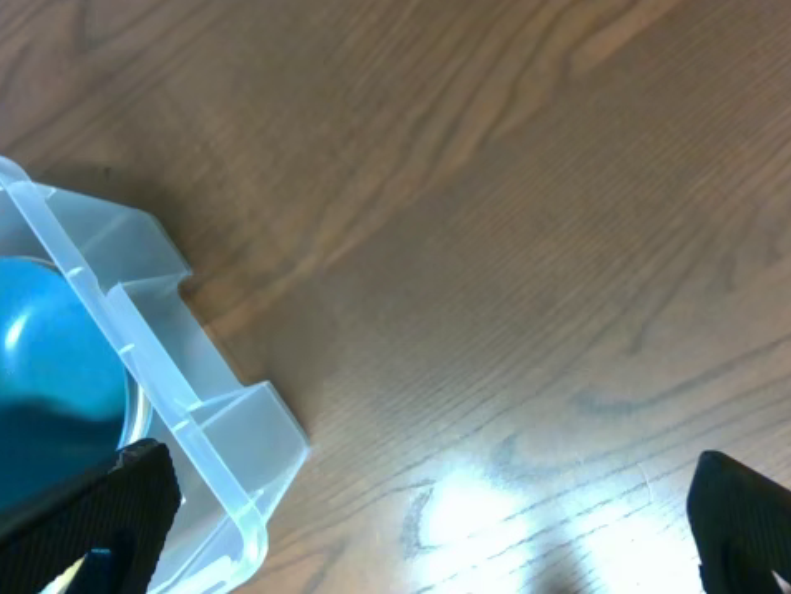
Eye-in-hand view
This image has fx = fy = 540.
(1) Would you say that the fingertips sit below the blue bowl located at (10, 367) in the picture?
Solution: yes
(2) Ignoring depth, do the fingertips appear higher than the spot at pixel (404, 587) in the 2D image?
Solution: yes
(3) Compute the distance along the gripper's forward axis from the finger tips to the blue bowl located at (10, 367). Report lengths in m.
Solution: 0.270
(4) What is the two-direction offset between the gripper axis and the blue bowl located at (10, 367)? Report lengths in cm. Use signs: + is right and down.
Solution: -31.6, 14.8
